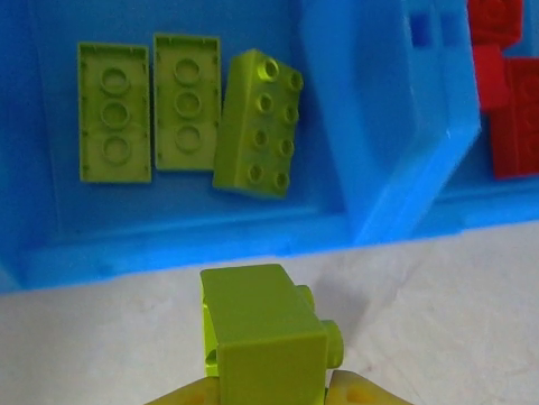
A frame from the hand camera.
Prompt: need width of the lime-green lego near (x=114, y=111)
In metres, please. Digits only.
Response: 0.032

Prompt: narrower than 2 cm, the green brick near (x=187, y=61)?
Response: No

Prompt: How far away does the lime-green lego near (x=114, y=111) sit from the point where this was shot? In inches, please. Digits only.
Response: 8.1

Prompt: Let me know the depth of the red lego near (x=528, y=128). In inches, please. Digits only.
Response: 9.4

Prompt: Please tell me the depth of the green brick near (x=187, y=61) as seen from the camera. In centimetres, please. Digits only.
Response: 21.2

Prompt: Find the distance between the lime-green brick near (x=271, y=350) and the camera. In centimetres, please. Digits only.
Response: 7.5

